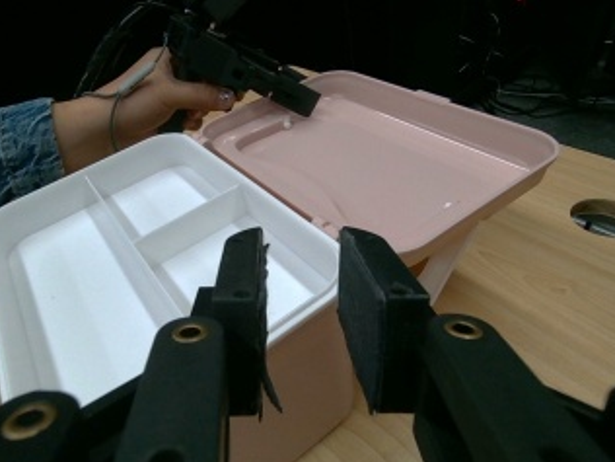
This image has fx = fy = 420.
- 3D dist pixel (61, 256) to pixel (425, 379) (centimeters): 26.7
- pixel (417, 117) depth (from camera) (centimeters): 34.7
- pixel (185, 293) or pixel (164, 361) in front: pixel (164, 361)
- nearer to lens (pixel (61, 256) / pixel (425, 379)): pixel (425, 379)
